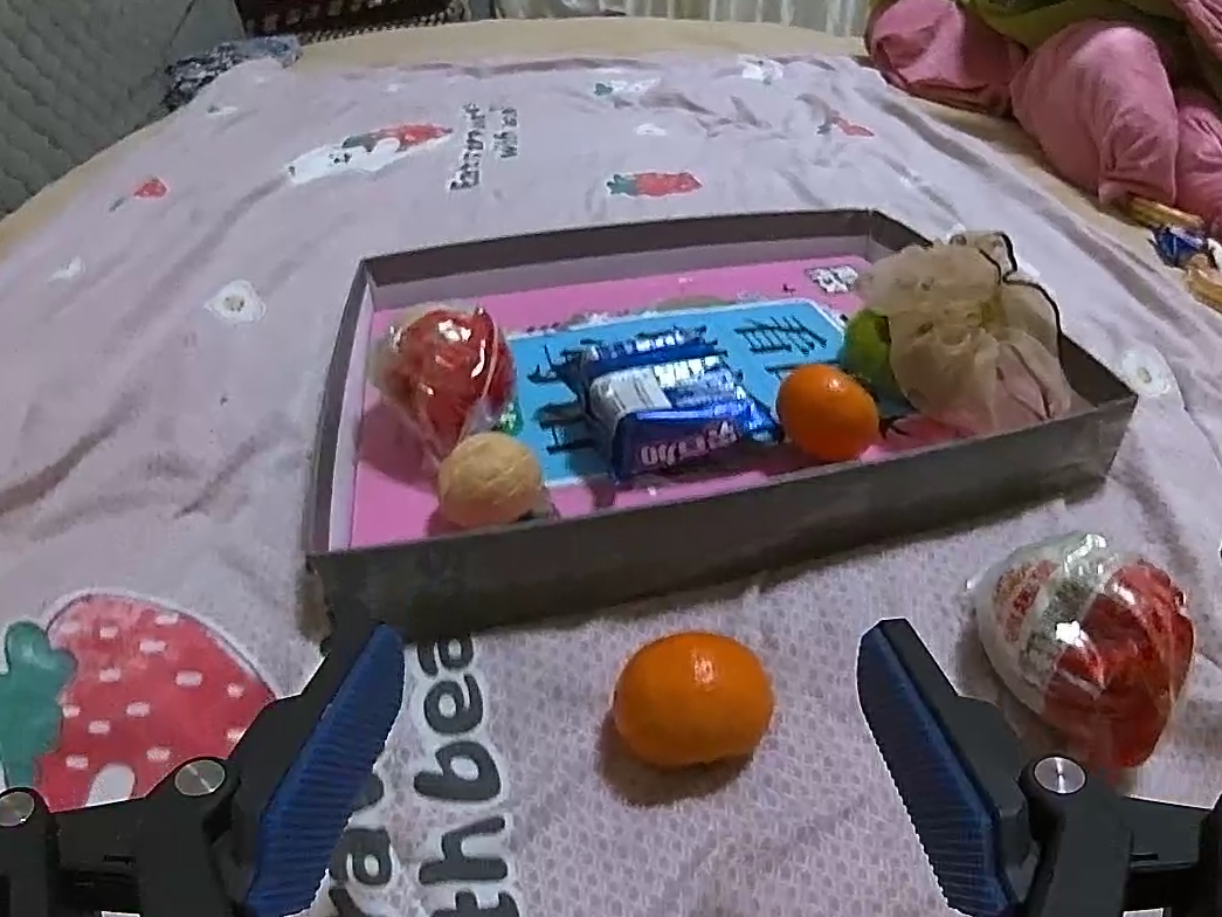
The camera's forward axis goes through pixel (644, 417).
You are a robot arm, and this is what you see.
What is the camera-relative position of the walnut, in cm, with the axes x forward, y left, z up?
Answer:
(21.3, 4.5, -1.2)
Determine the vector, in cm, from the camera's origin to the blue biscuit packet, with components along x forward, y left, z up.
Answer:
(24.3, -1.2, 0.8)
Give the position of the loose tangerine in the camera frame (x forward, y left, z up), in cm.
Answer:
(16.2, -1.3, -6.2)
